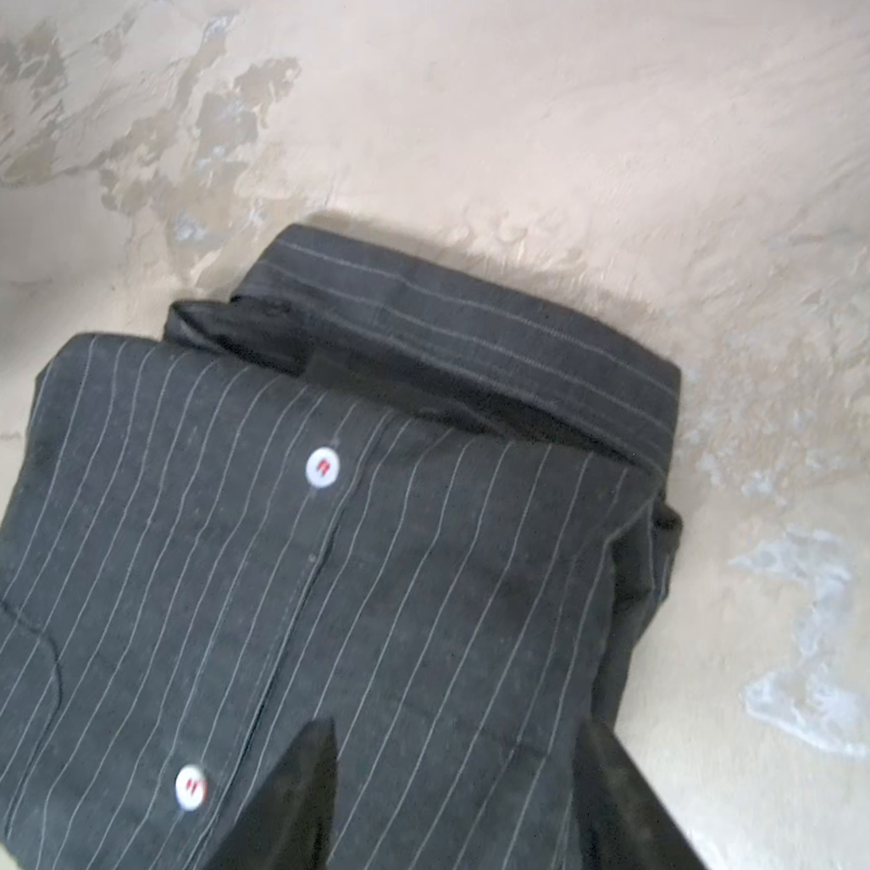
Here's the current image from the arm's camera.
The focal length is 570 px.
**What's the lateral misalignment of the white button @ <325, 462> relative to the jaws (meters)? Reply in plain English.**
The left/right displacement of the white button @ <325, 462> relative to the tool tip is 0.039 meters left.

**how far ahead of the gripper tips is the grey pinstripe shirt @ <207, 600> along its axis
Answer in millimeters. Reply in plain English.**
For the fingertips to be even with the grey pinstripe shirt @ <207, 600>, the arm must advance 84 millimeters.

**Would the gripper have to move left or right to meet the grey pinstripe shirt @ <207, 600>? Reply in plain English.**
To bring the tool in line with the grey pinstripe shirt @ <207, 600>, nudge it left.

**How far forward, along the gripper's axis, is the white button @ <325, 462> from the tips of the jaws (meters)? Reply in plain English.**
Looking down the gripper's axis, the fingertips are behind the white button @ <325, 462> by 0.098 meters.

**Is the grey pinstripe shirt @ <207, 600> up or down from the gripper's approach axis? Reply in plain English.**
To aim directly at the grey pinstripe shirt @ <207, 600>, the end effector must shift, in its own frame, down.

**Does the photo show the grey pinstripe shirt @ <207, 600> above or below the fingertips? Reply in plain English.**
The grey pinstripe shirt @ <207, 600> appears above the fingertips in the photo.

